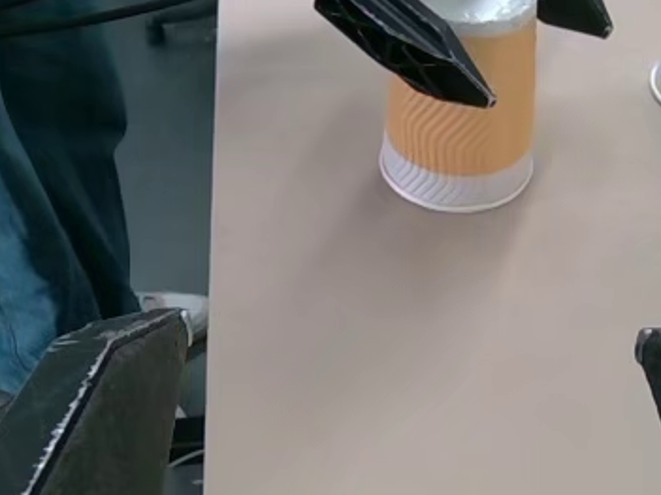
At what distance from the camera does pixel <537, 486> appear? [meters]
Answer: 0.236 meters
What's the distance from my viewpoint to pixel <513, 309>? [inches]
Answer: 11.3 inches
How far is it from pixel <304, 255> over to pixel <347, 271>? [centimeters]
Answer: 2.0 centimeters
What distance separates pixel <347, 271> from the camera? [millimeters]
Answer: 304 millimeters
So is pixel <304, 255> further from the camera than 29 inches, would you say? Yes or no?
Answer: No
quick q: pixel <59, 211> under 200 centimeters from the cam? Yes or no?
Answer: Yes
